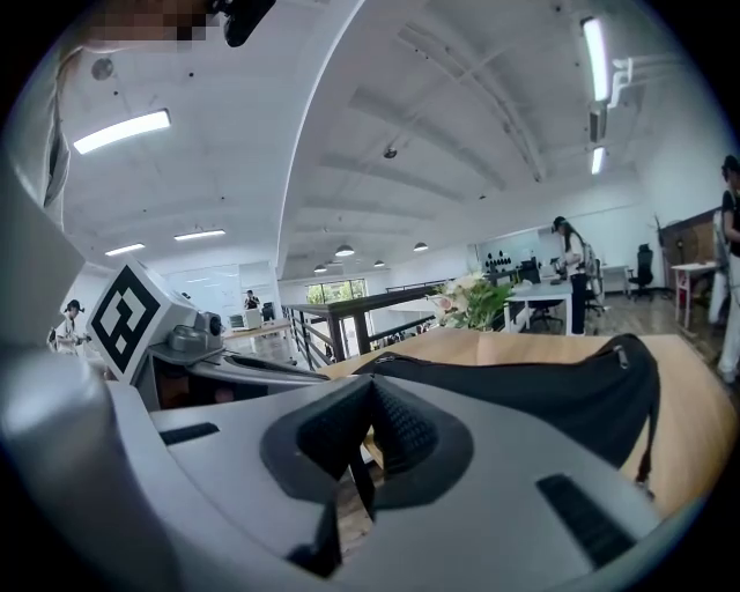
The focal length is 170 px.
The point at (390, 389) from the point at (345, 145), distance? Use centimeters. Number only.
358.8
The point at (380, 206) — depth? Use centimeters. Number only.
477.8
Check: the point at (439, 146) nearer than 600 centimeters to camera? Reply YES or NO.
YES
